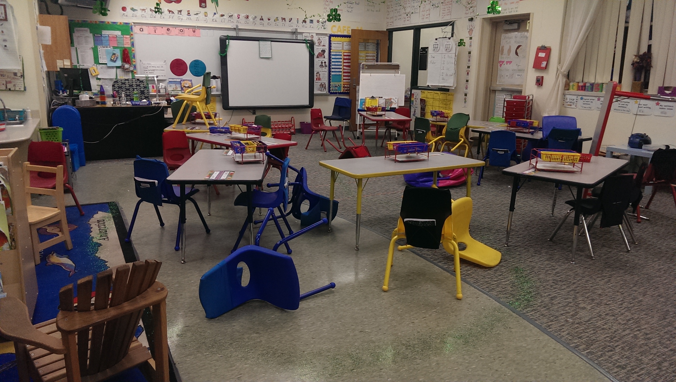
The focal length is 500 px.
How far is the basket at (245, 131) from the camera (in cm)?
516.8
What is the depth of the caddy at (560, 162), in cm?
361.5
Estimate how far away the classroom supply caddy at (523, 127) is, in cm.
597.7
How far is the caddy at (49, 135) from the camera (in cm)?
524.8
